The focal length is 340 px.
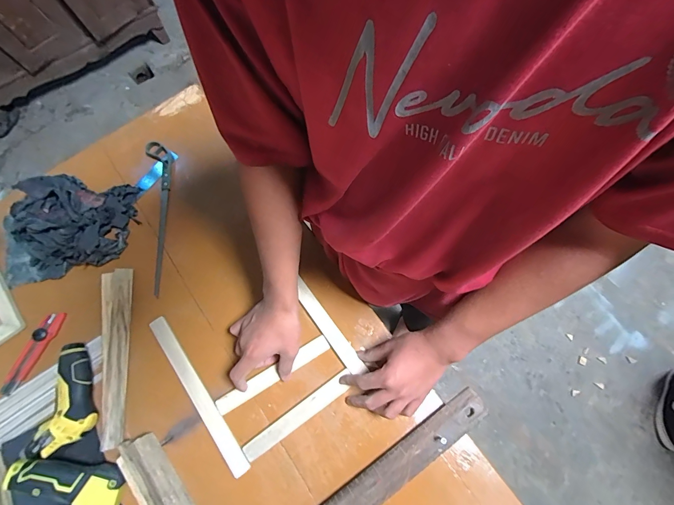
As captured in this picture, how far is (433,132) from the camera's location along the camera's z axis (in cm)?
25.0

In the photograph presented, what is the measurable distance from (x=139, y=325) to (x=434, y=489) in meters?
0.553

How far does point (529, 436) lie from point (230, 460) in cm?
115.3

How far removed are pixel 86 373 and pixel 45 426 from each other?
85 millimetres

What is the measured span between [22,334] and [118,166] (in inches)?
14.46

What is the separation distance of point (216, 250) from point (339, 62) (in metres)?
0.493

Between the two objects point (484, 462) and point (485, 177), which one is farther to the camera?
point (484, 462)

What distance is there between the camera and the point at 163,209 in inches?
26.47

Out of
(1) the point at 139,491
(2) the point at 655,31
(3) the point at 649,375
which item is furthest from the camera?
(3) the point at 649,375

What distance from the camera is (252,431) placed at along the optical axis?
1.798 ft

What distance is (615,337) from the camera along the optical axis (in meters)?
1.312

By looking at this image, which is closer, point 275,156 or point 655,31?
point 655,31

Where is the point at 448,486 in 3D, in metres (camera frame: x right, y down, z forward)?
(0.171, 0.358, 0.517)

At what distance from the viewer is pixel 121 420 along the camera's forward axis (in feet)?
1.768

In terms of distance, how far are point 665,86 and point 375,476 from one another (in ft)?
1.820

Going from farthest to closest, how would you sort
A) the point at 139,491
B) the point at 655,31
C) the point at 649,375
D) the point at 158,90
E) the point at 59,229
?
the point at 158,90
the point at 649,375
the point at 59,229
the point at 139,491
the point at 655,31

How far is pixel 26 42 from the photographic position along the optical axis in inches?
56.26

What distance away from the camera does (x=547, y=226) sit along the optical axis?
25.5 centimetres

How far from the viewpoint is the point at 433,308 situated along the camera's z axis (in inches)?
20.48

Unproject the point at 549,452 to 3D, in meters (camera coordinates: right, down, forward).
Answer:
(0.749, 0.707, 1.197)

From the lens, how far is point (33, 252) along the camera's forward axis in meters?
0.630

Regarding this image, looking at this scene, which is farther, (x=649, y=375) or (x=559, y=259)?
(x=649, y=375)

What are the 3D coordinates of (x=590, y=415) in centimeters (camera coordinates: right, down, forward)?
(92.2, 59.3, 123.4)
